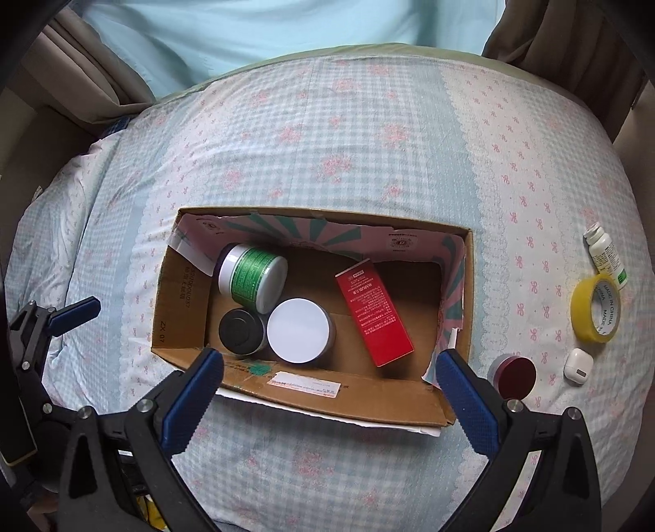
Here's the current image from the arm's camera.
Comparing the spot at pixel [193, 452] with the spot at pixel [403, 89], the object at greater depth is the spot at pixel [403, 89].
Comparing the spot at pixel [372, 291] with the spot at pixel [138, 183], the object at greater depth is the spot at pixel [138, 183].
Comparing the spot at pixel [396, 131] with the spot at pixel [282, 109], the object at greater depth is the spot at pixel [282, 109].
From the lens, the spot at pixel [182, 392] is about 7.4 cm away.
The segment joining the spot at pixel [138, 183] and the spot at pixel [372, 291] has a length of 58.7 cm.
